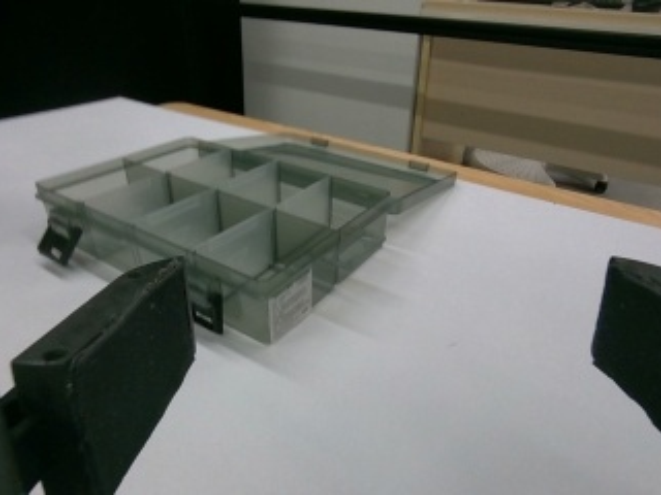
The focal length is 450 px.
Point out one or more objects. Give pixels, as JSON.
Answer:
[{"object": "box", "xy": [228, 217]}]

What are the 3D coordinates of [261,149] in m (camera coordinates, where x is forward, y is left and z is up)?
(0.458, 0.069, 0.099)

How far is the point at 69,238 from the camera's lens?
270 millimetres

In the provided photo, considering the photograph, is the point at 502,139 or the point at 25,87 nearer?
the point at 25,87

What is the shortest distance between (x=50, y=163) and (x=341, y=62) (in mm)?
1272

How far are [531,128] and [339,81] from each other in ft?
2.20

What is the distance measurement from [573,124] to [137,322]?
4.500 feet

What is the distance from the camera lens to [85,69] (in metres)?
1.08

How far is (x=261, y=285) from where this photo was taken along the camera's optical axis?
0.20 meters

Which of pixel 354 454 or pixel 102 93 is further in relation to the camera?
pixel 102 93

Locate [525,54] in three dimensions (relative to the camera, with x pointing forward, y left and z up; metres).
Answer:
(1.182, -0.528, 0.522)

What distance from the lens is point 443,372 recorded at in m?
0.21

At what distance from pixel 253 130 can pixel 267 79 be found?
129.8 cm

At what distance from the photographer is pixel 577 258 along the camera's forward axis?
0.30 meters

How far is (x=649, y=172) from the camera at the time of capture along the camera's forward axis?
114.8 centimetres

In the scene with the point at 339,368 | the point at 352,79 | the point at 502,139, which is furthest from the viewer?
the point at 352,79

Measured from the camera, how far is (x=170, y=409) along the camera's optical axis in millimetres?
190

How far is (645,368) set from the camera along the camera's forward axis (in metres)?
0.08
